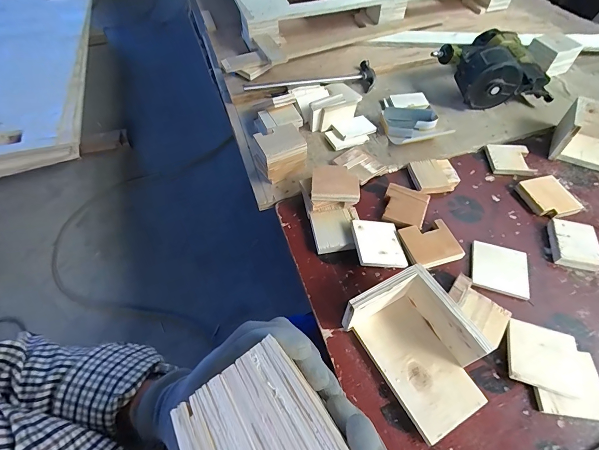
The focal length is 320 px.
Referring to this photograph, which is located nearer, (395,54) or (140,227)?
(395,54)

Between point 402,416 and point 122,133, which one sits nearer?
point 402,416

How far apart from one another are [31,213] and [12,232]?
97 mm

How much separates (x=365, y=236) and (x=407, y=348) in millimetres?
194

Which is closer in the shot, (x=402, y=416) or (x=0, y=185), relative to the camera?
(x=402, y=416)

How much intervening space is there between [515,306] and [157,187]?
1.48 m

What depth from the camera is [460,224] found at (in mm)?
619

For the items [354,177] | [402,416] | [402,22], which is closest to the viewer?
[402,416]

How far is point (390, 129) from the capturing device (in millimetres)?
759

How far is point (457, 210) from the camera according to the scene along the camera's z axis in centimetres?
63.8

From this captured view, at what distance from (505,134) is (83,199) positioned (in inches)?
60.73

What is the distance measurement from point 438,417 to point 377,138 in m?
0.58

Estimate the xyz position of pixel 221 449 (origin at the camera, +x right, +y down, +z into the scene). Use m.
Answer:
(-0.045, 0.129, 0.182)

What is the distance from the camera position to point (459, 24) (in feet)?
3.33

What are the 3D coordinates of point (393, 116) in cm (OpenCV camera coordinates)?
(22.6, -26.1, 76.5)

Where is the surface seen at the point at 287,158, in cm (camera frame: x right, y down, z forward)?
(-2.5, -13.5, 64.8)

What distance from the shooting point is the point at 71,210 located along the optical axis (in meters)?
1.33

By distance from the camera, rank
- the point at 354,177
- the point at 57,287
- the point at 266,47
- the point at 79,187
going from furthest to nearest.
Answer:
the point at 79,187, the point at 57,287, the point at 266,47, the point at 354,177

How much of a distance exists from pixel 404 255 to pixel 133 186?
1.33 meters

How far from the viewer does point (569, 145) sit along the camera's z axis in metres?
0.72

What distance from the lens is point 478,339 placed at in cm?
40.8

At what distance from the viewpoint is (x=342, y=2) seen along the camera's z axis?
0.93m

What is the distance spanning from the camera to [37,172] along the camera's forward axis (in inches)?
52.99
